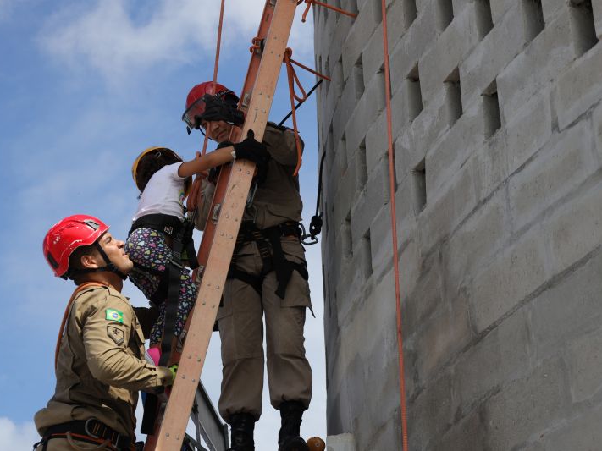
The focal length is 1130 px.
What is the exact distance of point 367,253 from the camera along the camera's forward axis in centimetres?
769

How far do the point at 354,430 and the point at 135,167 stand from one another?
89.4 inches

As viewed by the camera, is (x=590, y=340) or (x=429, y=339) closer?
(x=590, y=340)

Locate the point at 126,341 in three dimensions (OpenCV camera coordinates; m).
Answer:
(-0.88, 0.59, 5.72)

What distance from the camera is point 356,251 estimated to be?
7.84 m

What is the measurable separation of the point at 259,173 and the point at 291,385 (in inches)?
53.2

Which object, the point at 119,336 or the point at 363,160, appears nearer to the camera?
the point at 119,336

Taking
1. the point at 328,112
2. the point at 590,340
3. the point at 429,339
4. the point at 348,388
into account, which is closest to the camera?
the point at 590,340

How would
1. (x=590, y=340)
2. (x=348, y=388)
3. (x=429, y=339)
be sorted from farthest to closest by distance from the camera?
(x=348, y=388) → (x=429, y=339) → (x=590, y=340)

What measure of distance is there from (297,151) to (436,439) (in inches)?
92.9

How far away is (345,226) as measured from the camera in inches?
322

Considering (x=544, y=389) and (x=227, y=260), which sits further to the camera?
(x=227, y=260)

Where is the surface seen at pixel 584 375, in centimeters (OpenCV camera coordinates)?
(125, 66, 503)

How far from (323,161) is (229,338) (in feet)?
8.02

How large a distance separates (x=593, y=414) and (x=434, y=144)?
2214mm

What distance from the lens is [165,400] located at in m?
6.11

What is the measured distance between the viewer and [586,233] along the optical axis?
17.0 feet

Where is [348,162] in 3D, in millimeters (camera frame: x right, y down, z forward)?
(344, -455, 8239)

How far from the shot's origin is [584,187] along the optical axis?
5.24 m

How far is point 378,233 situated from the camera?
7354mm

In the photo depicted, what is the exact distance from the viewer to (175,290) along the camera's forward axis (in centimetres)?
664

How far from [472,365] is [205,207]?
2.46 m

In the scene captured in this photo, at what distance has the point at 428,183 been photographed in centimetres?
668
